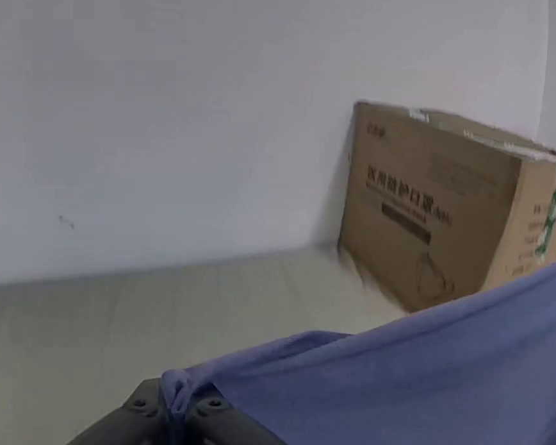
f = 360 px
Checking the spot at (337,266) against the spot at (72,126), the farther from the camera turns out to be the spot at (337,266).
In this photo, of the spot at (120,76) and the spot at (370,24), the more distant one is the spot at (370,24).
The camera sees the spot at (163,199) at a depth of 1.007 m.
From the spot at (337,266) to the spot at (72,126) it is 0.903 m.
The distance of the spot at (163,199) from the spot at (233,24) is about 0.534 m.
